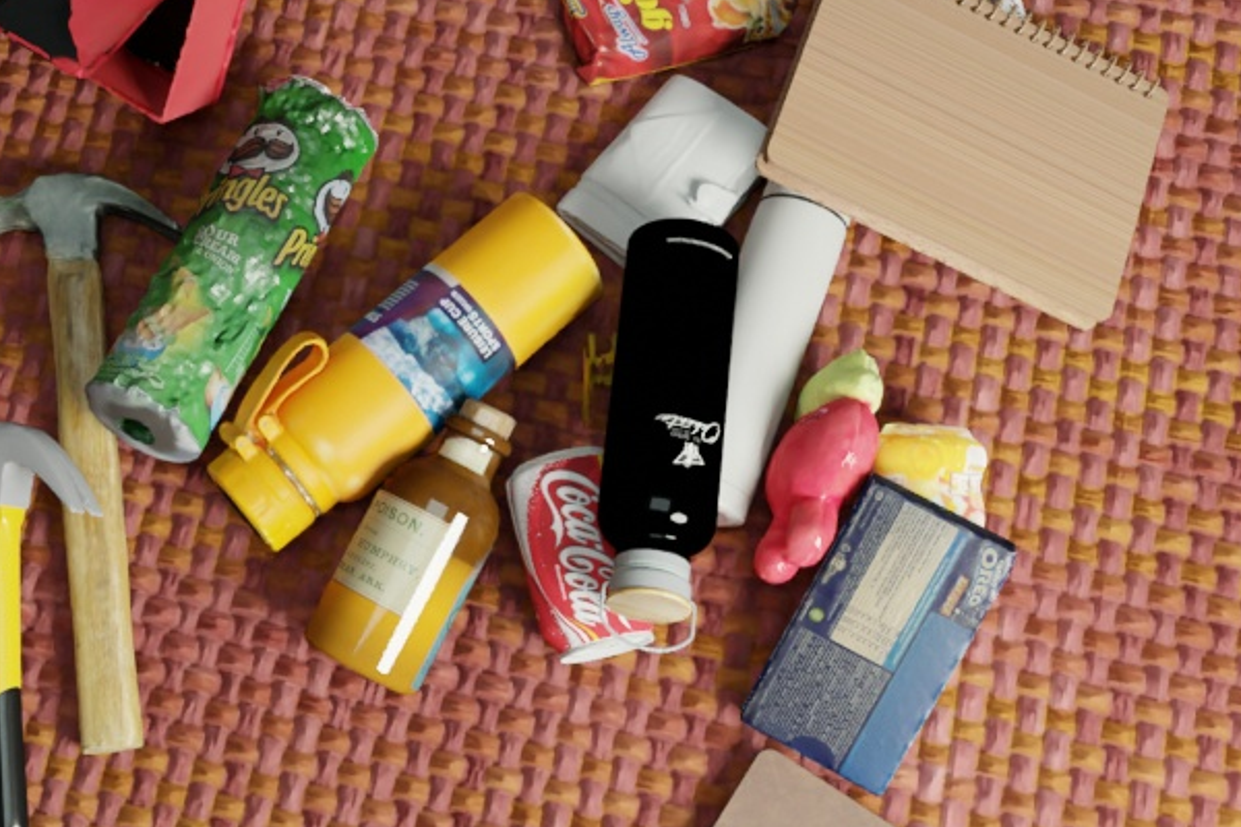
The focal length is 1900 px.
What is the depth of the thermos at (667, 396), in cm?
98.2
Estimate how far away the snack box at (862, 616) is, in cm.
98.0
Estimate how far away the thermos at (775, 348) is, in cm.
105.0
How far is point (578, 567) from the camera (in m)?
0.98
